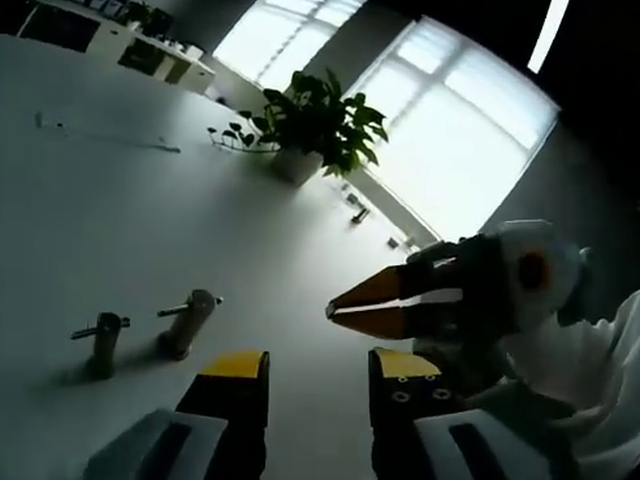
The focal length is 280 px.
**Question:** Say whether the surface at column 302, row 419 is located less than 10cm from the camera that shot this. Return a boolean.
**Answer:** false

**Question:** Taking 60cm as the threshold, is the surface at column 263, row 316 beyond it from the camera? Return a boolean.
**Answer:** false

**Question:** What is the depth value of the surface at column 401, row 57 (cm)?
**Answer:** 225.1cm

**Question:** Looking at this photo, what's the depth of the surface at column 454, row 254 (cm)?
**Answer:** 18.2cm

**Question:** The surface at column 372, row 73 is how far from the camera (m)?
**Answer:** 2.384m

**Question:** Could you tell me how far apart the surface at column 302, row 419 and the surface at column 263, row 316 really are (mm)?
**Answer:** 123mm

